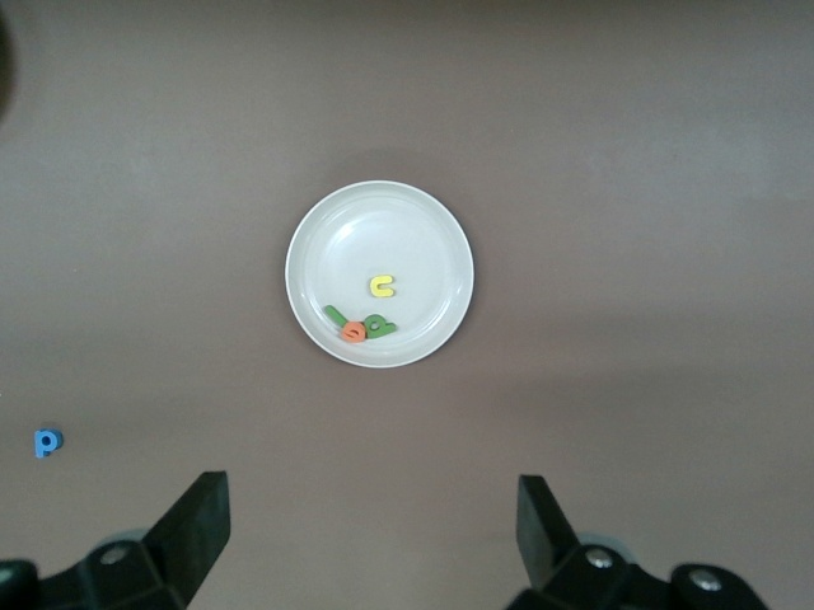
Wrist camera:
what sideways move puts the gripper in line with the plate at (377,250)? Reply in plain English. Measured left/right from the fingertips, the plate at (377,250) sits 0.021 m to the left.
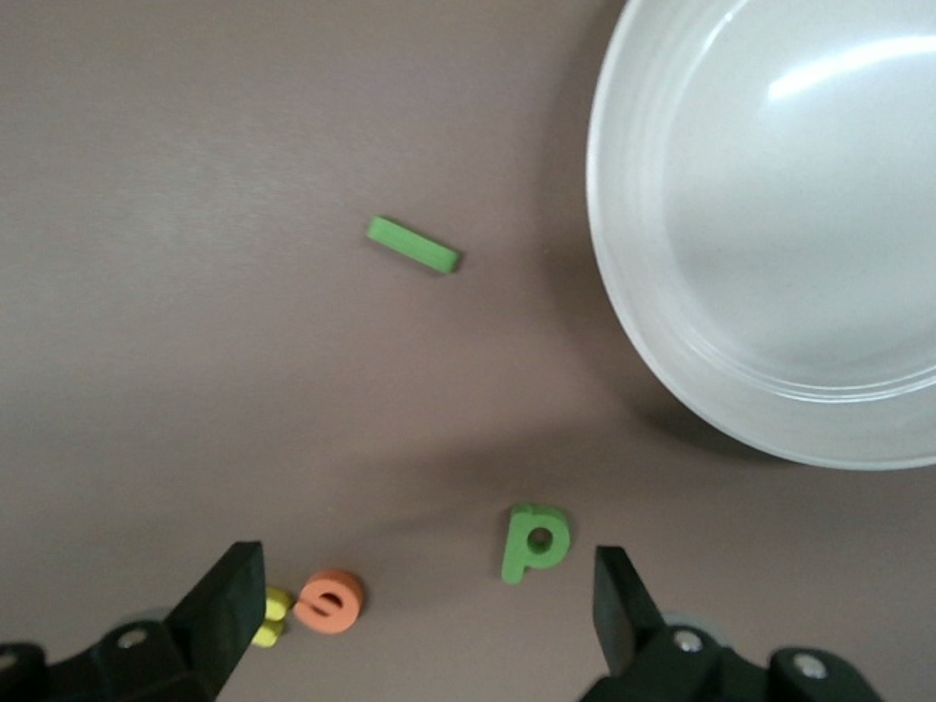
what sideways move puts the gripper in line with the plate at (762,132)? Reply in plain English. Measured left/right from the fingertips, the plate at (762,132) sits 0.109 m to the right.
